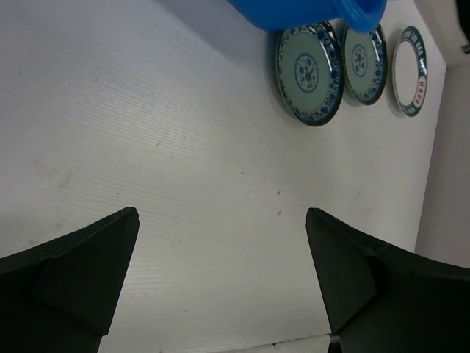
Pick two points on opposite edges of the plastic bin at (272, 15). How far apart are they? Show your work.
Physical size: about 13.7 cm
Opposite edges: (245, 16), (381, 16)
Size in the image = 381 - 245 = 136 px
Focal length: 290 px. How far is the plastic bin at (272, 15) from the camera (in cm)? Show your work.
Distance from the camera = focal length * physical size / size in the image = 290 * 13.7 / 136 = 29.2 cm
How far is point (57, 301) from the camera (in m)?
0.080
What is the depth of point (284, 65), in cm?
35.9
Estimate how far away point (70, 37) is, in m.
0.214
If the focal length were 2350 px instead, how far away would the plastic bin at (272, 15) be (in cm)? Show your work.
Distance from the camera = focal length * physical size / size in the image = 2350 * 13.7 / 136 = 236.7 cm
